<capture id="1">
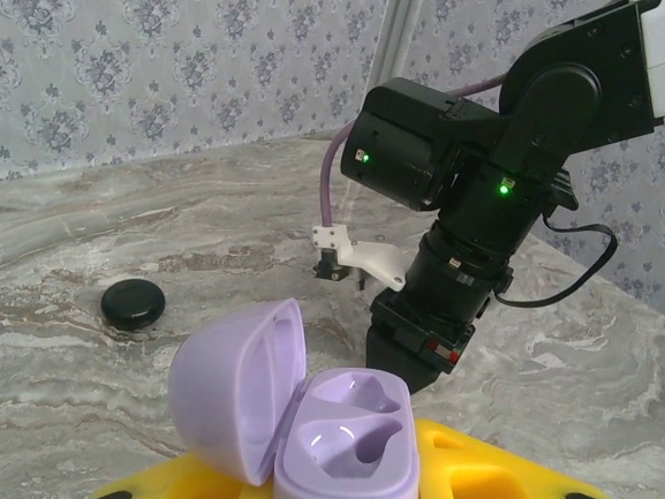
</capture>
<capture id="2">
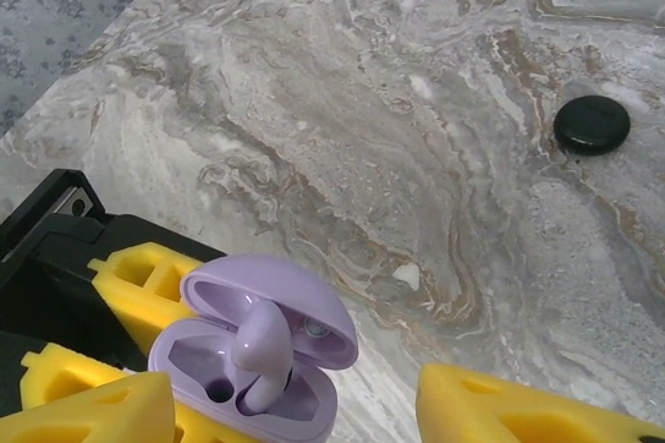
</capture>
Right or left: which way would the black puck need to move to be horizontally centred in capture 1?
right

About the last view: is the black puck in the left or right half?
right

